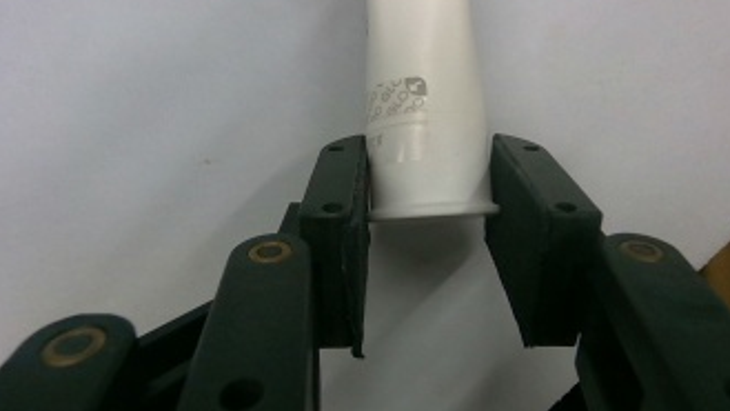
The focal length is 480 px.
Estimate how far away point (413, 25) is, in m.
0.079
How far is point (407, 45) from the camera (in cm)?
7.9
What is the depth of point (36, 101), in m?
0.110
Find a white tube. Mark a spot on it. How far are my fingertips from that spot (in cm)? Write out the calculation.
Where the fingertips would meet: pixel (441, 225), depth ≈ 11.2 cm
White tube: pixel (427, 136), depth ≈ 7.8 cm
Forward = object depth - fingertip depth = 7.8 - 11.2 = -3.4 cm
Right of the fingertips ≈ -0.6 cm
Down from the fingertips ≈ -1.6 cm
Straight-line distance = sqrt(forward^2 + right^2 + down^2) = sqrt((-3.4)^2 + (-0.6)^2 + (-1.6)^2) = 3.8 cm
